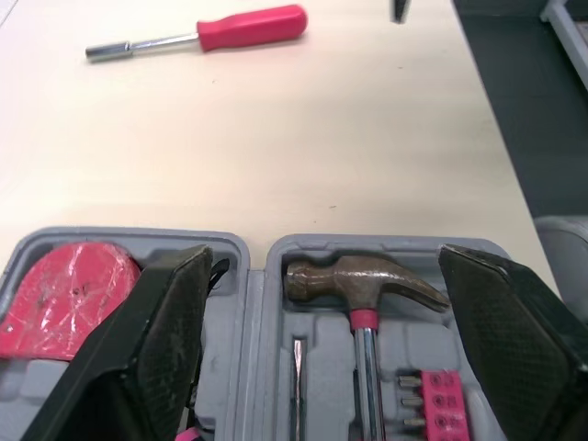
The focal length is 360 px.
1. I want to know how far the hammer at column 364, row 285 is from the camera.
about 16.8 cm
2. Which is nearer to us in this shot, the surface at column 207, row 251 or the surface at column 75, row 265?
the surface at column 207, row 251
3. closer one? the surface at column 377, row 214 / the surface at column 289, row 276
the surface at column 289, row 276
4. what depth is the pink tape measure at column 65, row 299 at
about 16.5 cm
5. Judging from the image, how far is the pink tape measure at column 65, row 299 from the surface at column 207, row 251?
about 11.0 cm
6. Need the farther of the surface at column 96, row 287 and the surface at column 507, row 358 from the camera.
the surface at column 96, row 287
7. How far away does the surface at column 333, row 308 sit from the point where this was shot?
about 17.1 cm
